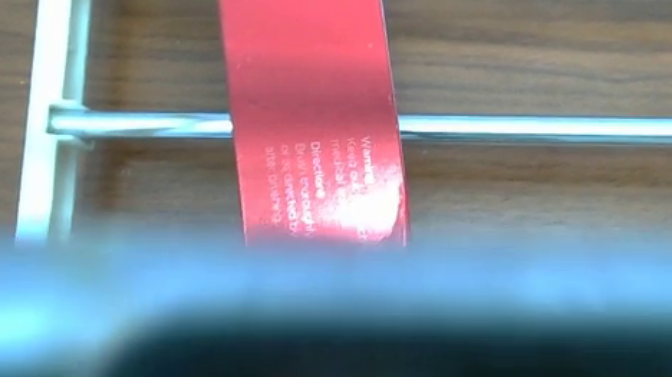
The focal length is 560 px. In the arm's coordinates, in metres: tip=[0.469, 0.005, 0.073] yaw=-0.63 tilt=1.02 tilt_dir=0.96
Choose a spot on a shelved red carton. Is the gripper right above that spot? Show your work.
Shelved red carton: pixel (308, 66)
Where the gripper would land: (341, 322)
Offset right in the picture ≈ -0.004 m
Offset up in the picture ≈ 0.060 m
Picture right, in the arm's axes = (cos(yaw), sin(yaw)) = (cos(-0.63), sin(-0.63)) = (0.808, -0.589)
Picture up, in the arm's axes = (-sin(yaw), cos(yaw)) = (0.589, 0.808)
Move = offset right · picture right + offset up · picture up = -0.004 · (0.808, -0.589) + 0.060 · (0.589, 0.808) = (0.032, 0.051) m
New position = tip + move = (0.469, 0.005) + (0.032, 0.051) = (0.501, 0.056) m
Length of the move = √(0.032² + 0.051²) = 0.060 m
Lined up (within 0.02 m)? 0.060 ≥ 0.02, so no
